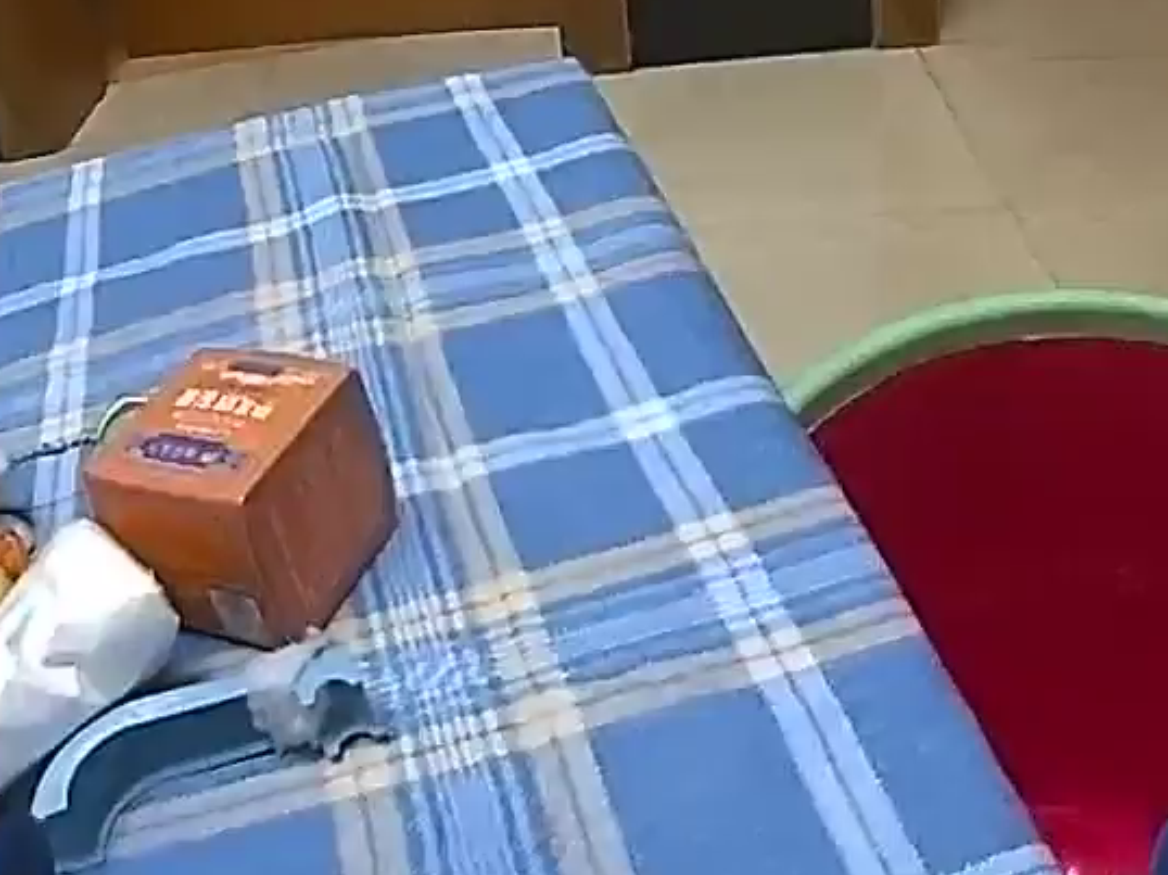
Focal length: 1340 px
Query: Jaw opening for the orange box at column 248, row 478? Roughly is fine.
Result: about 6 cm
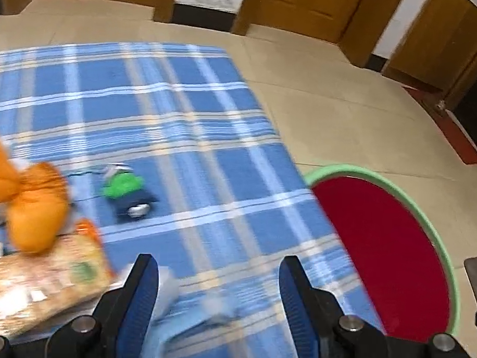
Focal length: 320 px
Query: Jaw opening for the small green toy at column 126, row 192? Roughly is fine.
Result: about 3 cm
